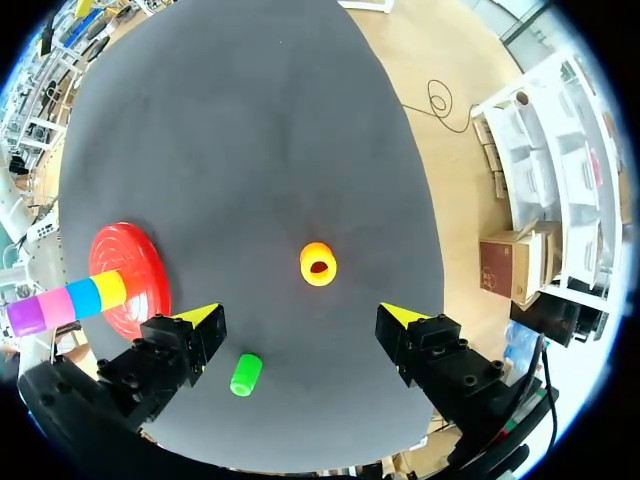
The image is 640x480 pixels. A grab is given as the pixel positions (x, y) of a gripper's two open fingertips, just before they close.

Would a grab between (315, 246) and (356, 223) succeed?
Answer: No

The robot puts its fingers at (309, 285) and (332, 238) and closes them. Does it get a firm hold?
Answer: Yes

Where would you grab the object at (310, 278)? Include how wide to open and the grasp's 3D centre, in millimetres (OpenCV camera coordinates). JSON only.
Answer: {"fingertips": [[292, 264], [344, 257]], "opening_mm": 50, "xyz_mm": [9, 26, 197]}

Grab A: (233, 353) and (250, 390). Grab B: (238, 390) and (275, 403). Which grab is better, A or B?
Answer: A

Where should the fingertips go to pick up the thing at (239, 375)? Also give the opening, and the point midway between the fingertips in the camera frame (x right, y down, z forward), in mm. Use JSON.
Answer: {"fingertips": [[228, 364], [266, 380]], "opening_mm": 48, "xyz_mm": [-70, 159, 196]}

